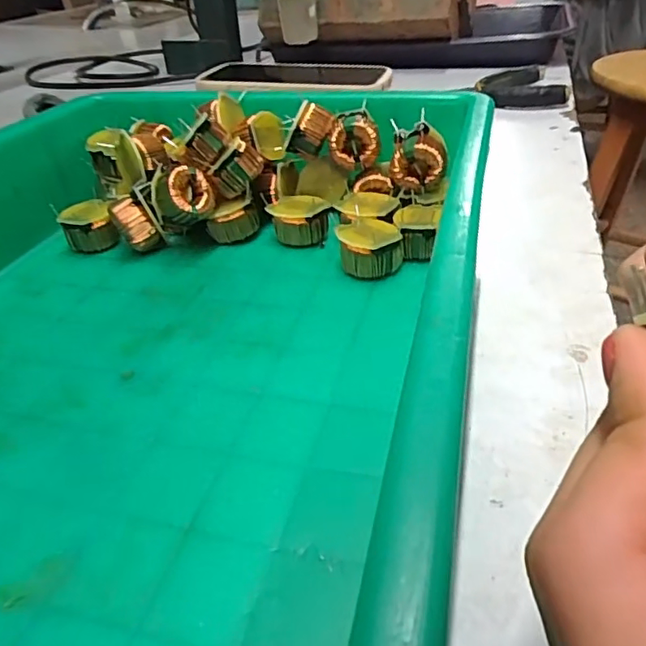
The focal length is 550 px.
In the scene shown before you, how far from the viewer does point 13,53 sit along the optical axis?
1.109m

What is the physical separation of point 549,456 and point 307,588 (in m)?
0.083

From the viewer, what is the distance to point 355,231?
250 mm

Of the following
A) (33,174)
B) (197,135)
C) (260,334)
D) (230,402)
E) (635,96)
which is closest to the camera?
(230,402)

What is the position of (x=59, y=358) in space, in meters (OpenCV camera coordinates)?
(-0.106, 0.014, 0.219)

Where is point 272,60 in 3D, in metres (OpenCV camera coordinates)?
(-0.063, -0.328, 0.683)

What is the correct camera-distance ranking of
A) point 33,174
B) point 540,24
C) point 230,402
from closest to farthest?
point 230,402
point 33,174
point 540,24

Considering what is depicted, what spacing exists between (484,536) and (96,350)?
16.1cm

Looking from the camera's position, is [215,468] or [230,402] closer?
[215,468]

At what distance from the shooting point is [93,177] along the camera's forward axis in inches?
13.10

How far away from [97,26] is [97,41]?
0.037 metres

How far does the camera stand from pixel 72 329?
23.6 cm

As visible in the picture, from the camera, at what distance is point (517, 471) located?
0.533 ft

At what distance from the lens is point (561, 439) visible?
171mm

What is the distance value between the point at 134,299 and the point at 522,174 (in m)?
0.260

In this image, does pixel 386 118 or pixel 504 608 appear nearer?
pixel 504 608

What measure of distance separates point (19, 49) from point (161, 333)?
3.936 feet

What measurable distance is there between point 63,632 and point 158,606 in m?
0.022

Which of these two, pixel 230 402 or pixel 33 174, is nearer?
pixel 230 402

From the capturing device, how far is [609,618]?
0.062 metres

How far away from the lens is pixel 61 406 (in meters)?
0.196

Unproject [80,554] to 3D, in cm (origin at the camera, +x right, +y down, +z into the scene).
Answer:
(-6.5, 6.3, 14.7)

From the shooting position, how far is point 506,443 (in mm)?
171
